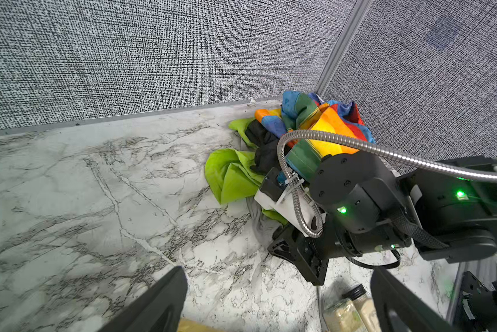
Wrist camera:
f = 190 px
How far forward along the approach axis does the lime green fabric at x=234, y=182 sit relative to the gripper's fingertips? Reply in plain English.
Looking down the gripper's axis, the fingertips are behind the lime green fabric at x=234, y=182 by 25.5 centimeters.
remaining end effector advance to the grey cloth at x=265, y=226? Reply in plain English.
Ignoring sideways offset, the grey cloth at x=265, y=226 is ahead of the fingertips along the approach axis by 23.3 centimeters.
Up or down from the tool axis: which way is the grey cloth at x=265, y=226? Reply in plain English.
To aim directly at the grey cloth at x=265, y=226, the end effector must shift, in its own frame, down.
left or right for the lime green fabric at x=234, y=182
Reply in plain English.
The lime green fabric at x=234, y=182 is positioned to the gripper's left.
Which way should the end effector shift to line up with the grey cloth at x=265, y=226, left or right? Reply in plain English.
For alignment with the grey cloth at x=265, y=226, the direction of travel is left.
